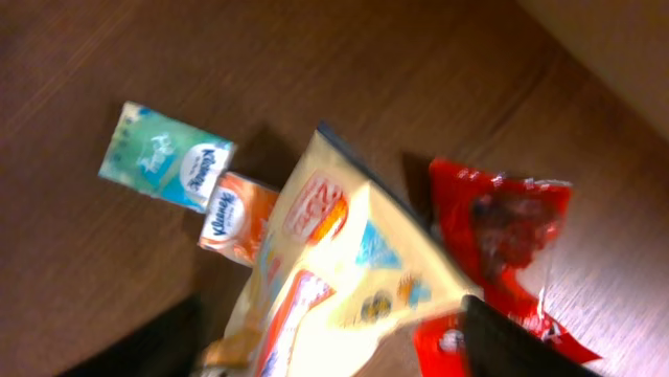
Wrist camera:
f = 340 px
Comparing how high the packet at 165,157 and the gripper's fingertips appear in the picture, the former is higher.
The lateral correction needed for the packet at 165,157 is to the left.
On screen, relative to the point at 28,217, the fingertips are lower.
